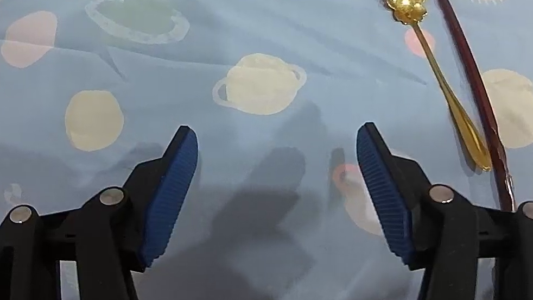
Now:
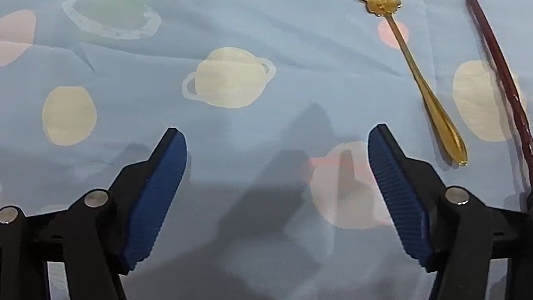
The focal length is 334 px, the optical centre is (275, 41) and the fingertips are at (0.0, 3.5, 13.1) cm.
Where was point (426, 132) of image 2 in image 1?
[452, 138]
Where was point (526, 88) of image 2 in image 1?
out of view
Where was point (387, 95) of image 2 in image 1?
[414, 103]
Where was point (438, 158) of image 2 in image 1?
[463, 164]
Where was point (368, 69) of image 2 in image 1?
[395, 78]
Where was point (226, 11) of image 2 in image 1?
[253, 17]
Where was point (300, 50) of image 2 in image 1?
[330, 58]
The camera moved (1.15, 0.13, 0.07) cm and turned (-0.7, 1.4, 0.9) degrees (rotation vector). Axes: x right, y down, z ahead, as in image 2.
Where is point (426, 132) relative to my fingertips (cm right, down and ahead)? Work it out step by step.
Match in image 1: (452, 138)
Lens distortion: too large to triangulate
Depth ≈ 15.1 cm
Right of the camera ≈ 7.6 cm
Down from the camera ≈ 4.5 cm
Offset = (right, down, depth) - fingertips = (7.6, 4.5, 15.1) - (0.0, 3.5, 13.1) = (7.6, 1.0, 2.0) cm
Is that point where the fingertips would close? no
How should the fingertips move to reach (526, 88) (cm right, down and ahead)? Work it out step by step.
Match in image 1: out of view, so can't triangulate
Depth ≈ 16.3 cm
Right of the camera ≈ 15.6 cm
Down from the camera ≈ 2.9 cm
Offset = (right, down, depth) - fingertips = (15.6, 2.9, 16.3) - (0.0, 3.5, 13.1) = (15.6, -0.6, 3.2) cm
Is that point where the fingertips would close? no
